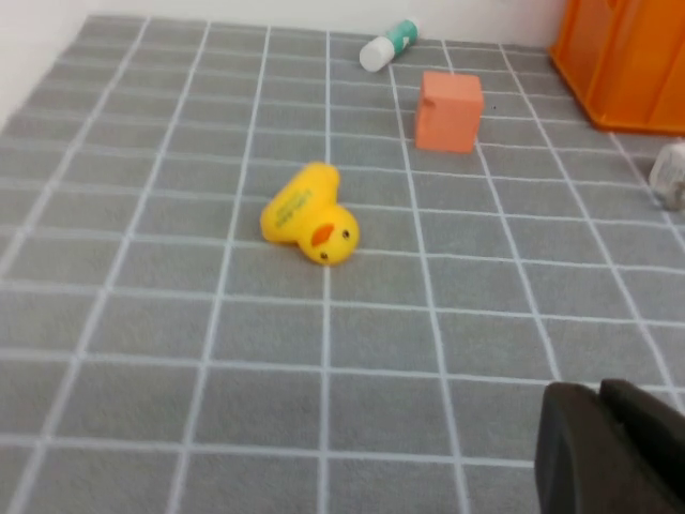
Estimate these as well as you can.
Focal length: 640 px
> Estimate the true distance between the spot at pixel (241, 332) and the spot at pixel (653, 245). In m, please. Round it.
The segment joining the spot at pixel (241, 332) and the spot at pixel (653, 245) has a length of 0.23 meters.
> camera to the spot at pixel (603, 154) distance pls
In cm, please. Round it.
The distance between the lens and the spot at pixel (603, 154) is 43 centimeters.
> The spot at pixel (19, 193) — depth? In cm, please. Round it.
In camera coordinates, the spot at pixel (19, 193) has a depth of 34 centimeters.
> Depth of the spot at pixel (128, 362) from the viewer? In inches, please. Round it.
The camera is separated from the spot at pixel (128, 362) by 10 inches.
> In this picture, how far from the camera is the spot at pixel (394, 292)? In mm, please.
The depth of the spot at pixel (394, 292) is 306 millimeters.
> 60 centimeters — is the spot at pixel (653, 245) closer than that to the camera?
yes
